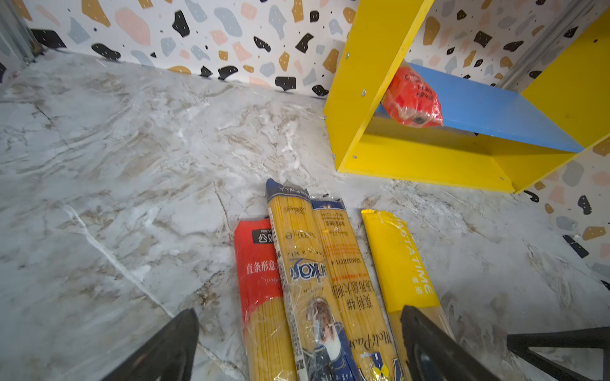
Horizontal centring requires the red-ended pasta bag near (411, 103) to move toward the left.
In the frame, the red pack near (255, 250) relative to the red-ended pasta bag near (411, 103) is on the left.
In this shot, the vertical image direction of the red-ended pasta bag near (411, 103) with respect to the red pack is up.
